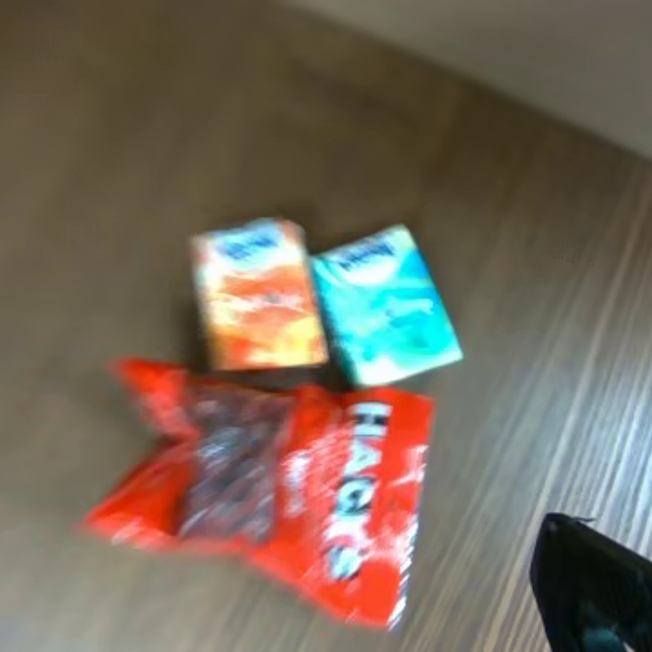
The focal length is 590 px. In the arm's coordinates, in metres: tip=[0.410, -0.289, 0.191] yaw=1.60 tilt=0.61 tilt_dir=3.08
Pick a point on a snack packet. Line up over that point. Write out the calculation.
Snack packet: at (281, 479)
Going straight down, the gripper lands at: (228, 474)
Gap right in the image ~ 0.024 m
Gap up in the image ~ -0.003 m
Image right, in the arm's axes = (cos(yaw), sin(yaw)) = (cos(1.60), sin(1.60)) = (-0.029, 1.000)
Image up, in the arm's axes = (-sin(yaw), cos(yaw)) = (-1.000, -0.029)
Move = gap right * image right + gap up * image up = 0.024 * (-0.029, 1.000) + (-0.003) * (-1.000, -0.029) = (0.002, 0.024) m
Goal = tip + move = (0.410, -0.289) + (0.002, 0.024) = (0.412, -0.265) m
Distance to move = sqrt(0.002**2 + 0.024**2) = 0.024 m
Lined up before moving (within 0.02 m)? 0.024 >= 0.02, so no
